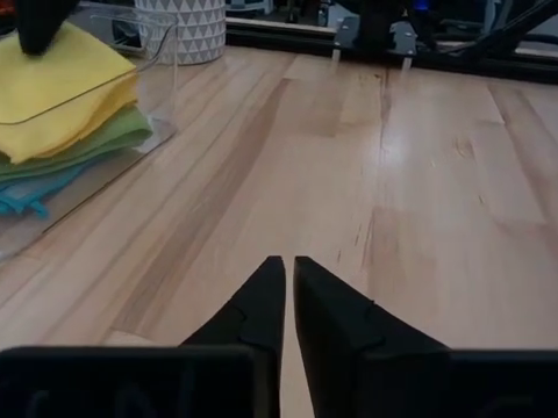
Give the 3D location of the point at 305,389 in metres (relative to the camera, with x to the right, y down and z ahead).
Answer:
(0.013, 0.091, 0.189)

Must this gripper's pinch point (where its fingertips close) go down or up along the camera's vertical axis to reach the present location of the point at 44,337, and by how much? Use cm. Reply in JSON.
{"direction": "down", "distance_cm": 5.1}

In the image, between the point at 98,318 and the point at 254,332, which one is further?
the point at 98,318

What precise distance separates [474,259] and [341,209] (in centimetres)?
10.2

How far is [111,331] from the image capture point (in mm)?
206

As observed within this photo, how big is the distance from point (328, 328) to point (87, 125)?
12.10 inches

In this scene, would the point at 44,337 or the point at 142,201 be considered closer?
the point at 44,337

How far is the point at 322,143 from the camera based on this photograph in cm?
39.0

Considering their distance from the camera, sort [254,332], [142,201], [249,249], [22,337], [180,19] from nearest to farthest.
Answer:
[254,332] → [22,337] → [249,249] → [142,201] → [180,19]

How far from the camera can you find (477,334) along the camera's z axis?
0.730 feet

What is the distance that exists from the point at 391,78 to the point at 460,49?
0.13 m

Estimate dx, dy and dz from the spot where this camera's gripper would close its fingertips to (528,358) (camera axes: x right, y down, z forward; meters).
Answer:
(0.019, -0.006, -0.073)

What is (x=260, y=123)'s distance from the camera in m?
0.42

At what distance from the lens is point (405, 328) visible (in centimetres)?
6.6

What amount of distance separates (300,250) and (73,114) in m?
0.22

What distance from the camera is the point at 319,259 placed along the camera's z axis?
0.858 feet

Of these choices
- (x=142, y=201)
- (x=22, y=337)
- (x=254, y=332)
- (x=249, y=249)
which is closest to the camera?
(x=254, y=332)

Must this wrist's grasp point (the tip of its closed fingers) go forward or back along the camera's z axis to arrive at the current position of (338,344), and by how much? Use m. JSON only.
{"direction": "back", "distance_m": 0.042}

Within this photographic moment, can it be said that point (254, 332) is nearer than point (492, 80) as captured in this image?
Yes

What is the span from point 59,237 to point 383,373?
270 millimetres

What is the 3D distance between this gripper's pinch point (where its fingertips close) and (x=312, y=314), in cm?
2.7

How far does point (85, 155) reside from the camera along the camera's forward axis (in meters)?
0.32

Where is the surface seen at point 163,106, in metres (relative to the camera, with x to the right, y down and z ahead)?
(-0.137, -0.121, 0.438)

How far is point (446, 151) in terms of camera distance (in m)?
0.39

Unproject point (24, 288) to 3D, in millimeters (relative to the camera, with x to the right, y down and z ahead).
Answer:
(-158, 50, 224)

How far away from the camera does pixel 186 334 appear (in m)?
0.21

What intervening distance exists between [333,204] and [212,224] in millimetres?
100
